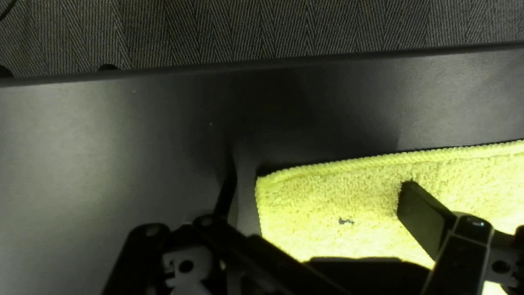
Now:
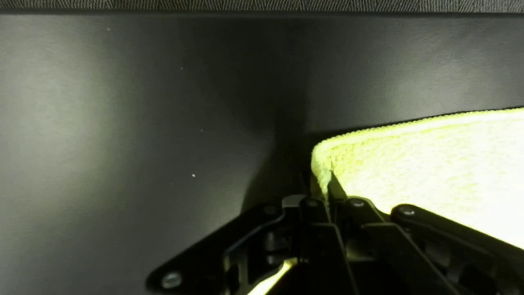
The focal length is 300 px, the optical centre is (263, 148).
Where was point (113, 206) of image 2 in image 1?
hidden
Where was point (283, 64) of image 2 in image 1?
[317, 111]
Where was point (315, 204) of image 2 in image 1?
on the gripper
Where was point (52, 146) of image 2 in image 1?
[79, 208]
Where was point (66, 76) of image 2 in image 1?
[92, 138]
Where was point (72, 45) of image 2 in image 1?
[96, 108]
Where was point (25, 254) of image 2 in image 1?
out of view
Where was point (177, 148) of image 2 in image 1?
[208, 202]
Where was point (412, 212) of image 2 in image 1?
on the gripper
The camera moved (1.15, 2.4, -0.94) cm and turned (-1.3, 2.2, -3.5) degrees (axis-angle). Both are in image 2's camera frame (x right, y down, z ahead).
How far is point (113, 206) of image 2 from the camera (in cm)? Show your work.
Same point in image 1: hidden, so can't triangulate
Depth ≈ 18.7 cm
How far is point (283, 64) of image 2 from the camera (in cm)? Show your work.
Same point in image 1: (317, 111)
Lens distortion: small
With the camera's turn undone = (317, 111) rotated by (1.3, -2.2, 3.5) degrees = (308, 107)
Parallax in y = 107 - 64 = 43 px
Pixels from centre = 107 - 148 = -41 px
Depth = (focal length · move down - pixels from centre · move ahead) / parallax = (300 · 2.4 - (-41) · (-0.94)) / 43 = (720 - 38.54) / 43 = 681.46 / 43 = 15.8 cm
